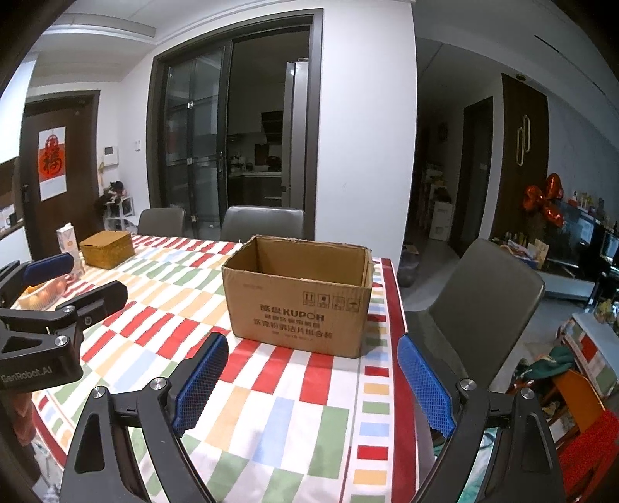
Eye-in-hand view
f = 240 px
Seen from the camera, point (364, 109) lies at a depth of 46 in.
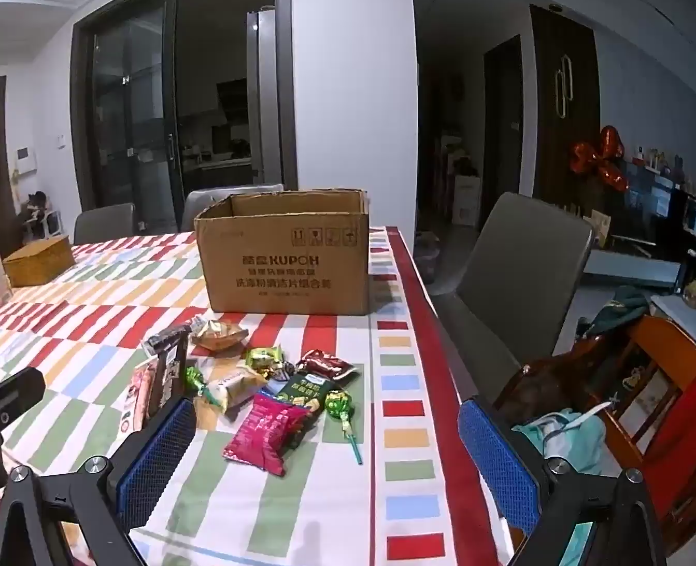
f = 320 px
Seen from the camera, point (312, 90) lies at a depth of 52 in.
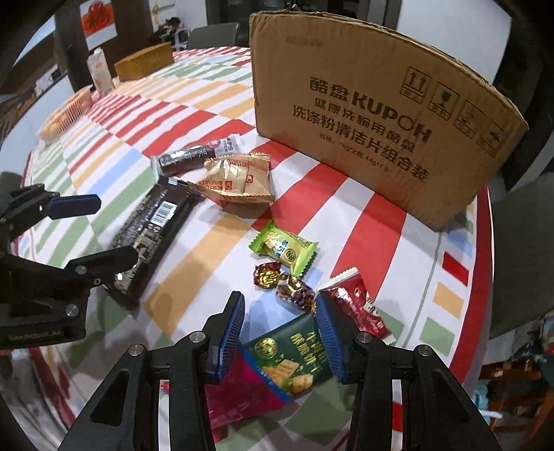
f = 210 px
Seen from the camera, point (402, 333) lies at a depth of 5 in.
